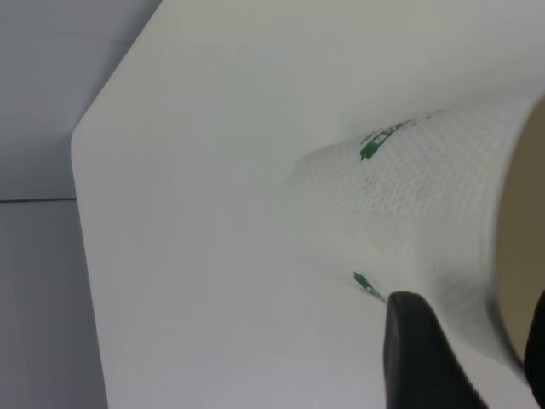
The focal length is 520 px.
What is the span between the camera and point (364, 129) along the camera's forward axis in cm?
28.0

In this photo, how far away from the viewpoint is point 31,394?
2.197 feet

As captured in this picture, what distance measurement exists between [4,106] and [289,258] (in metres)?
0.40

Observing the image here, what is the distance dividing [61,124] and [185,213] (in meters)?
0.28

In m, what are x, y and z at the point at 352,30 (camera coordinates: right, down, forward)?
(0.040, -0.098, 0.284)

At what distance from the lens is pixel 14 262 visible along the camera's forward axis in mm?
715

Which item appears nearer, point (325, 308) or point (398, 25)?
point (398, 25)

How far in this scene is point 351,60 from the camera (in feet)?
0.94

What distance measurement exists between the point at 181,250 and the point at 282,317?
0.14 m

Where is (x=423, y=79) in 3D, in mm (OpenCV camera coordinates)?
(69, -63, 251)

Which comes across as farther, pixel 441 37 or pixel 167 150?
pixel 167 150

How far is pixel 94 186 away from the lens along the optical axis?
586 millimetres

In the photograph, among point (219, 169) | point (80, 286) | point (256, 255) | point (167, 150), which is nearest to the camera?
point (256, 255)

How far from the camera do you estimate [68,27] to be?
486 millimetres

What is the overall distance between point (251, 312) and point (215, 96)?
161mm

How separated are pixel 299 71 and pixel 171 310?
0.808ft

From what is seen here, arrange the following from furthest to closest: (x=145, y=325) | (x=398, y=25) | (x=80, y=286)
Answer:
(x=80, y=286) → (x=145, y=325) → (x=398, y=25)

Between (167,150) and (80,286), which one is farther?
(80,286)

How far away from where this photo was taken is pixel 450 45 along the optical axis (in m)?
0.24

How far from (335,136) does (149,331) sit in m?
0.29

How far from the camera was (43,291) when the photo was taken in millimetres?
722

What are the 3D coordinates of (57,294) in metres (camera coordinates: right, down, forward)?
(-0.307, 0.117, 0.733)

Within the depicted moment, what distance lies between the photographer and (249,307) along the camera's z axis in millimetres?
369
